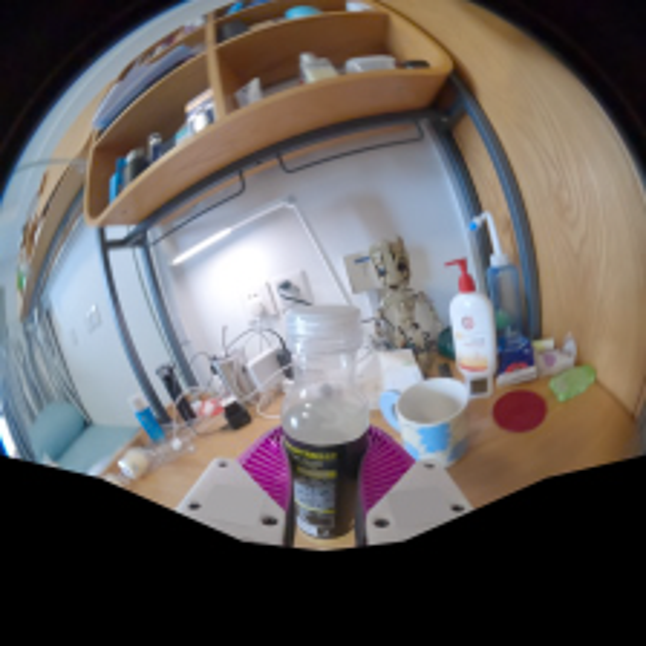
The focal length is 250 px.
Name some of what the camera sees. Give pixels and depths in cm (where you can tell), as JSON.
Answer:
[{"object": "clear plastic bottle", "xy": [324, 434]}, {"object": "red round coaster", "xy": [520, 410], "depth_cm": 24.7}]

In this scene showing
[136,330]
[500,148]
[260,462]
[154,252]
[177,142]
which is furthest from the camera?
[136,330]

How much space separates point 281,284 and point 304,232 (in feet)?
0.444

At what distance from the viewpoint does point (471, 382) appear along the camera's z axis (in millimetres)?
315

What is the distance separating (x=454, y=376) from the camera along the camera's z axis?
41.0 cm

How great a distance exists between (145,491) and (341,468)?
0.456m

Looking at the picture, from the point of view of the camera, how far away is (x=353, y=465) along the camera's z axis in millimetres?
104

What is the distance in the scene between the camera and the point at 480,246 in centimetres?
49.4

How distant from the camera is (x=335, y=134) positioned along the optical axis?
38.3cm

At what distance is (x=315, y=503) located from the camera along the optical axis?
0.109 m

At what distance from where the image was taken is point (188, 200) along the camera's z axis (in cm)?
45.6

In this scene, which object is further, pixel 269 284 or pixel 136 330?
pixel 136 330

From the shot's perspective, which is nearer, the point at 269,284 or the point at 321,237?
the point at 321,237

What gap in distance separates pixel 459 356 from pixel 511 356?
10.0 centimetres

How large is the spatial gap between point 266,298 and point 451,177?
1.827ft

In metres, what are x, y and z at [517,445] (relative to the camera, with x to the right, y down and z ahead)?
(0.229, 0.147, 0.200)

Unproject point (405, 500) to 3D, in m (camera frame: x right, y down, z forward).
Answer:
(0.028, 0.063, 0.068)

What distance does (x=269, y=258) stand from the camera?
59.2 centimetres
